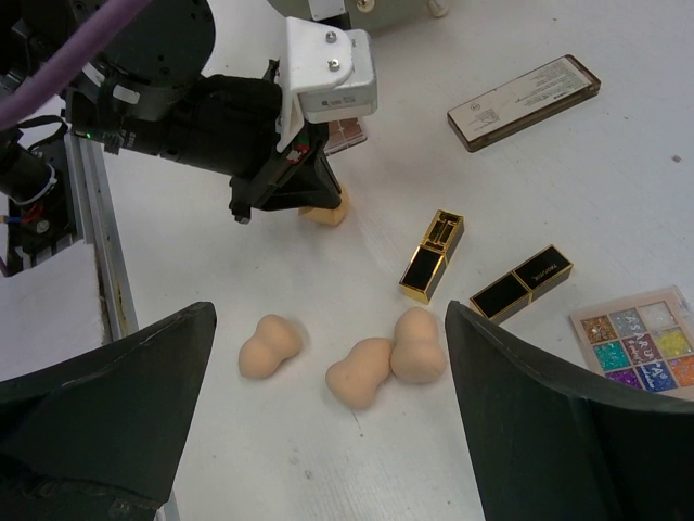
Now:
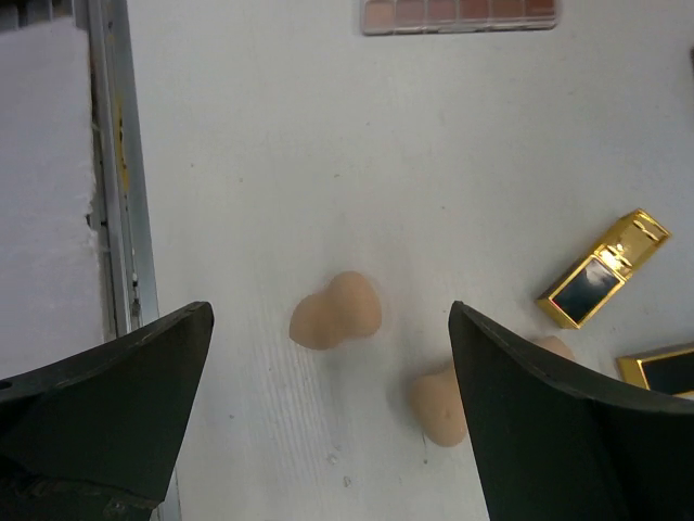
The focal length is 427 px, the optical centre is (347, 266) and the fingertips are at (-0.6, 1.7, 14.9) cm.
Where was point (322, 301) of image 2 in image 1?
[254, 342]
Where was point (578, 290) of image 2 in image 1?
[417, 270]
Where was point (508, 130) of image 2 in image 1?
[355, 201]
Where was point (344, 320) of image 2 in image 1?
[273, 350]
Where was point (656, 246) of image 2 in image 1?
[455, 226]
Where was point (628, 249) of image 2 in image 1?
[438, 234]
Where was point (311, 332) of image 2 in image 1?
[255, 367]
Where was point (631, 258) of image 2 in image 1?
[442, 239]
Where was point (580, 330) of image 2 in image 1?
[433, 297]
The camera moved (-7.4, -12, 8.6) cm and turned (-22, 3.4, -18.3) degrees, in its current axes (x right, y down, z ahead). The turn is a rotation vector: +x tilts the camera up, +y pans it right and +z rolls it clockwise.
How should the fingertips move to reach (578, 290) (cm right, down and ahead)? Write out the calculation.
Match in image 1: (417, 270)
Lens distortion: small
Corrected for the turn = (417, 270) rotated by (22, -3.4, 18.3) degrees = (417, 122)
Shift in y = 122 - 290 = -168 px
Pixels from centre = 122 - 266 = -144 px
Depth = (focal length * move down - pixels from centre * move ahead) / shift = (427 * (-12) - (-144) * 8.6) / (-168) = (-5124 - (-1238.4)) / (-168) = -3885.6 / (-168) = 23.1 cm
Right of the camera: about 12.7 cm
Down from the camera: about 1.3 cm
From the fingertips = (right, down, depth) - fingertips = (12.7, 1.3, 23.1) - (-0.6, 1.7, 14.9) = (13.3, -0.4, 8.2) cm
Is that point where the fingertips would close? no
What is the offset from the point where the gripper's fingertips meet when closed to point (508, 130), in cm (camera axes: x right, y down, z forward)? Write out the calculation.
Match in image 1: (355, 201)
Lens distortion: small
Corrected for the turn = (355, 201) rotated by (22, -3.4, 18.3) degrees = (381, 19)
Shift in x = 381 - 508 = -127 px
Pixels from centre = 381 - 347 = 34 px
Depth = (focal length * move right - pixels from centre * move ahead) / shift = (427 * (-7.4) - 34 * 8.6) / (-127) = (-3159.8 - 292.4) / (-127) = -3452.2 / (-127) = 27.2 cm
Right of the camera = (x - centre x) * depth / focal length = (508 - 347) * 27.2 / 427 = 10.3 cm
Down from the camera = (y - centre y) * depth / focal length = (130 - 266) * 27.2 / 427 = -8.7 cm
From the fingertips = (right, down, depth) - fingertips = (10.3, -8.7, 27.2) - (-0.6, 1.7, 14.9) = (10.9, -10.4, 12.3) cm
Is that point where the fingertips would close? no
